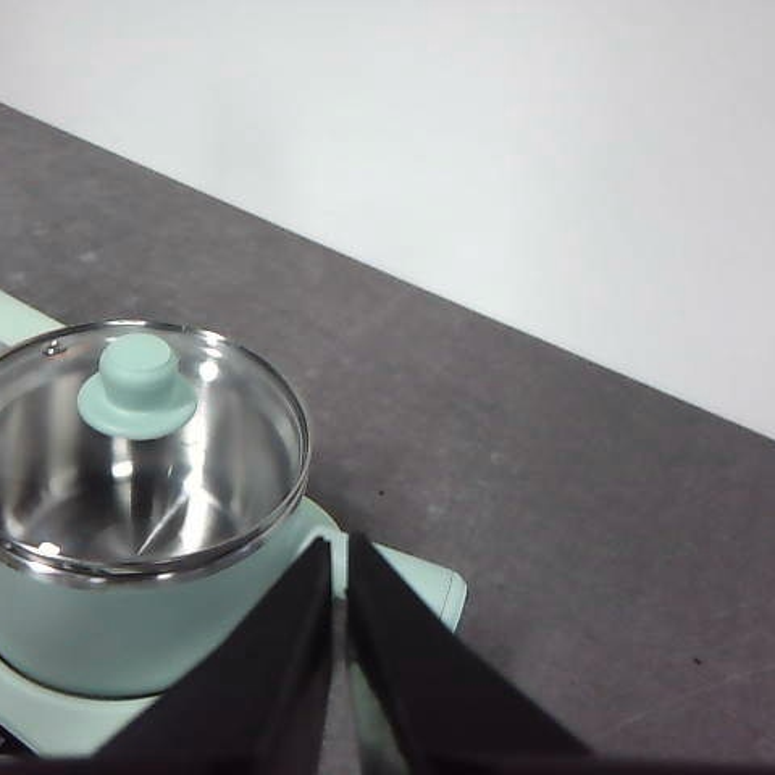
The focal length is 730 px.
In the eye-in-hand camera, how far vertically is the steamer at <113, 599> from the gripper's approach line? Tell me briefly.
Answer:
Nudge it 10.2 centimetres down.
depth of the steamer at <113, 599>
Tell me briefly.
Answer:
Close to 27.3 centimetres.
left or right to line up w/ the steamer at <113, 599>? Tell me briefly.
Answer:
left
